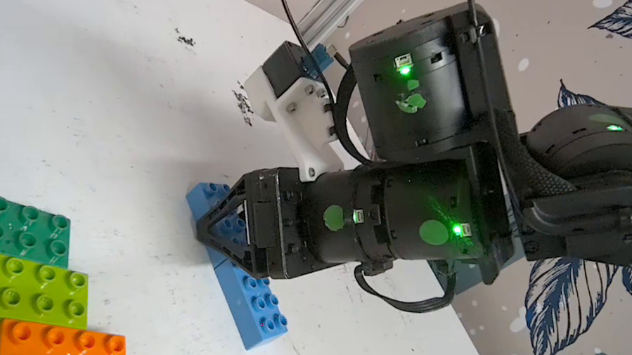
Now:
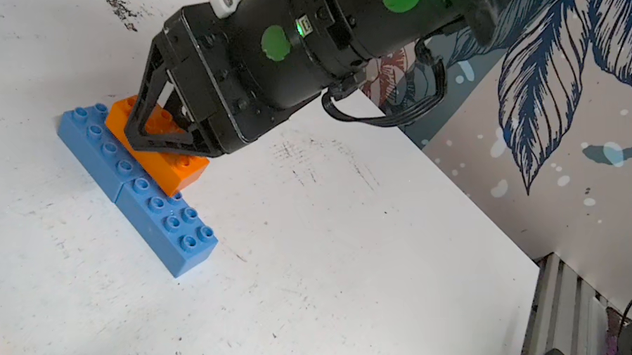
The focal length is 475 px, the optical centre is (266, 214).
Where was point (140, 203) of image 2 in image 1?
[237, 278]
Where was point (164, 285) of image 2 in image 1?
[238, 353]
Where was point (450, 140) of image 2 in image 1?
[475, 301]
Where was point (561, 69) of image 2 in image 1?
[591, 277]
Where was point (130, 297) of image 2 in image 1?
[212, 354]
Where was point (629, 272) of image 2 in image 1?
out of view
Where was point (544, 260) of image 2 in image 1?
out of view
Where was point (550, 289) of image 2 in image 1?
out of view
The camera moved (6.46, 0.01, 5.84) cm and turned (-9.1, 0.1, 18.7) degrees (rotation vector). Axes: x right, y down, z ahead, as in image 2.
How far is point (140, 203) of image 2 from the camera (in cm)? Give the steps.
Same point in image 1: (237, 278)
Lens distortion: small
With the camera's turn undone = (237, 278) rotated by (9.1, -0.1, -18.7) degrees = (246, 209)
Disparity in x = 246 − 140 = 106 px
Pixels from centre = 246 − 266 = -20 px
Depth = (focal length × move right − pixels from centre × move ahead) ÷ disparity = (475 × 6.46 − (-20) × 5.84) ÷ 106 = (3068.5 − (-116.8)) ÷ 106 = 3185.3 ÷ 106 = 30.1 cm
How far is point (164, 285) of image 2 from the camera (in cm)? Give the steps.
Same point in image 1: (238, 353)
Lens distortion: small, but non-square pixels can throw off triangulation
Estimated depth ≈ 29.7 cm
